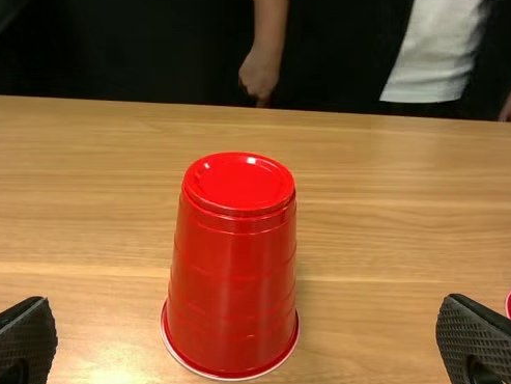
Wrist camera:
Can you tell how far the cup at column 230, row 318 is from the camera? approx. 22.6 centimeters
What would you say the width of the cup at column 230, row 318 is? approx. 7.1 centimeters
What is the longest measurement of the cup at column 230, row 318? approx. 13.6 centimeters
